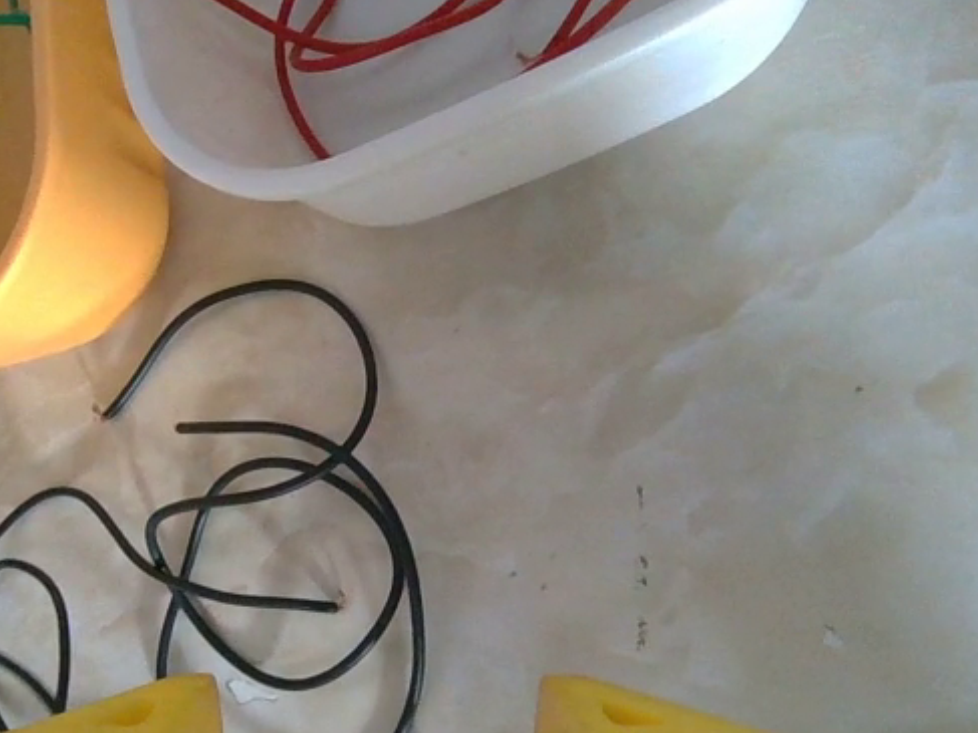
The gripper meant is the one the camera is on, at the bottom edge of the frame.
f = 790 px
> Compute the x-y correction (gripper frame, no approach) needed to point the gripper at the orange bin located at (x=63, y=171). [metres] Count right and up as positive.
(-0.076, 0.042)
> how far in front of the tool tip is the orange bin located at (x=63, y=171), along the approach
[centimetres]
13.2
